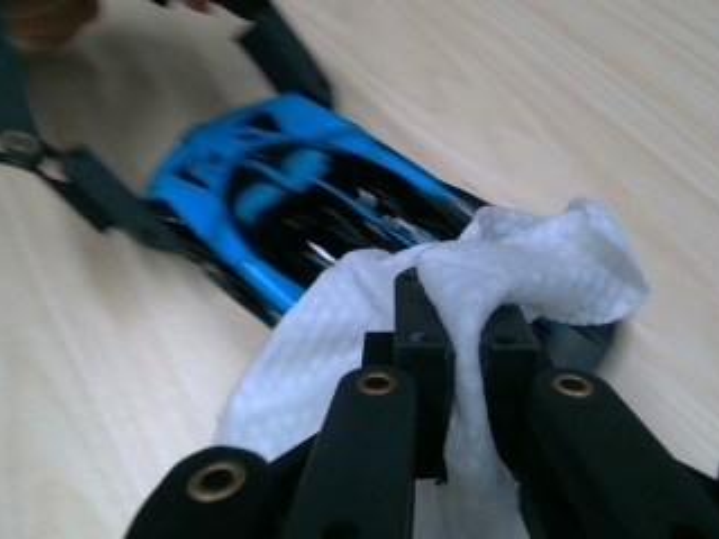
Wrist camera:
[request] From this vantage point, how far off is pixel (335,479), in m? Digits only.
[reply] 0.052
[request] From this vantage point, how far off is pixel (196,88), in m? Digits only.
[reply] 0.212
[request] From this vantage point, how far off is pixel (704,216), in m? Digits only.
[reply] 0.163
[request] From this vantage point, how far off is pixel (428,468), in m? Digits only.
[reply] 0.074
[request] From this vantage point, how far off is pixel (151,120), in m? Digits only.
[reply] 0.202
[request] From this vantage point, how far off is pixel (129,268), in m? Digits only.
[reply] 0.165
